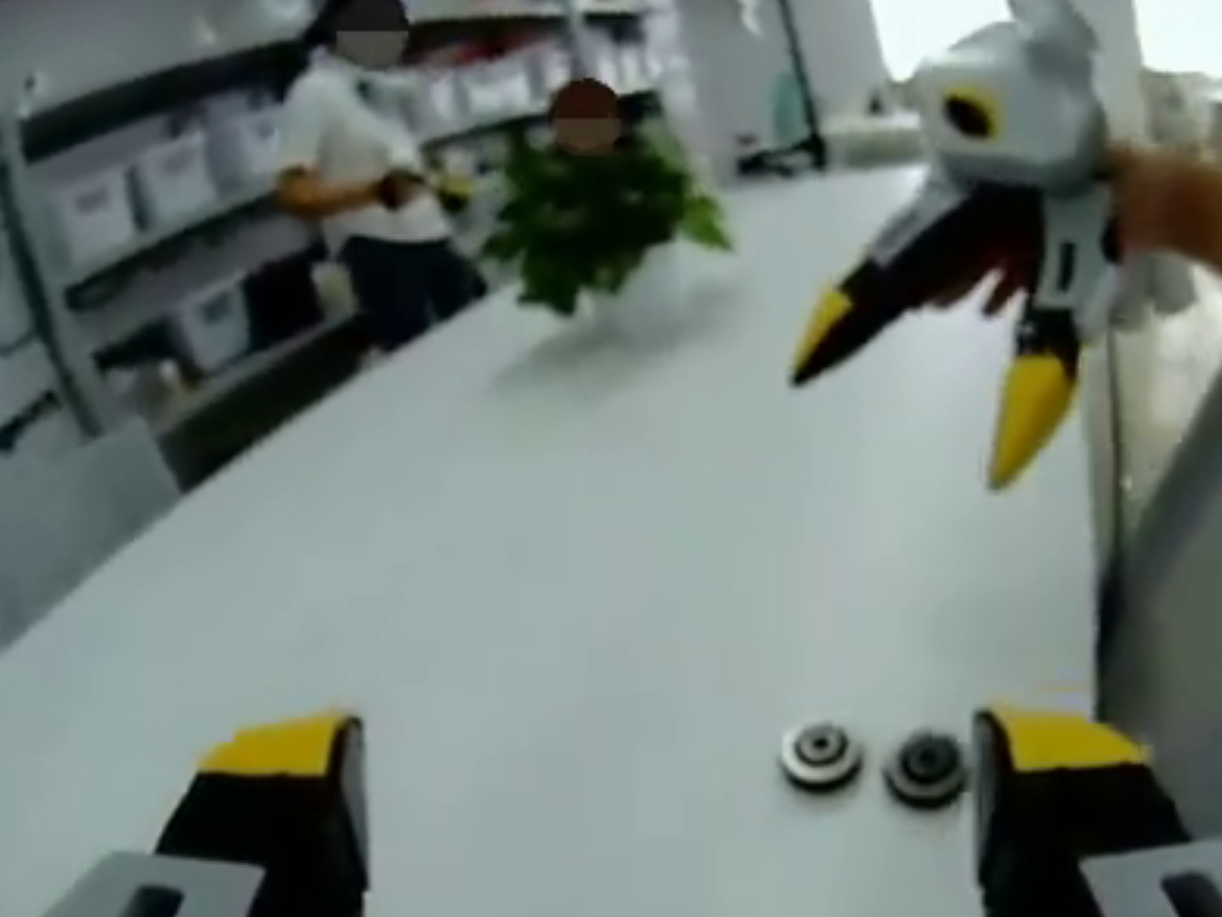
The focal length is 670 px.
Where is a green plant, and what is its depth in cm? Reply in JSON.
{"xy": [581, 219], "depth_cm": 84.9}
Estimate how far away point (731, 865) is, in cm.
27.5
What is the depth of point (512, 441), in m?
0.77
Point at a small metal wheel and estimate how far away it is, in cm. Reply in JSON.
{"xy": [824, 759], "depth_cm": 30.0}
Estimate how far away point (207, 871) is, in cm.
5.1
